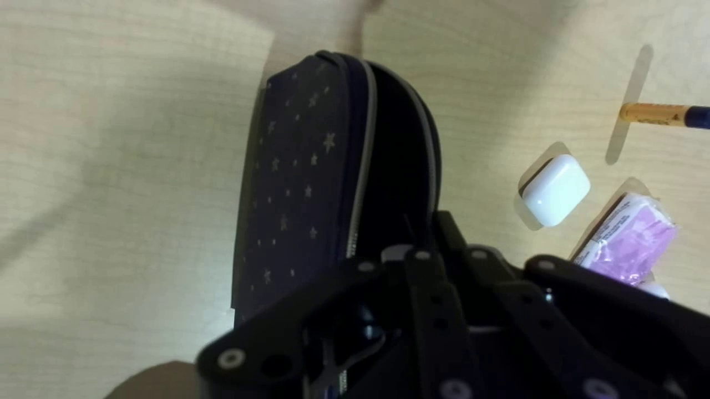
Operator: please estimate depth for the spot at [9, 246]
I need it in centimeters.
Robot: 23.2 centimeters
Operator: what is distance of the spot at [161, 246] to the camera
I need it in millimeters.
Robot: 257 millimeters
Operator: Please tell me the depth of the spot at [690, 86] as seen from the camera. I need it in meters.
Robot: 0.355 meters
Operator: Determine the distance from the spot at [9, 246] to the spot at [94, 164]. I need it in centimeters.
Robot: 6.6 centimeters
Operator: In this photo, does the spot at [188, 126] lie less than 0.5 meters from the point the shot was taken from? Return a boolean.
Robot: True
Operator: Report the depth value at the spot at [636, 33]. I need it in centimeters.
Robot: 32.3 centimeters
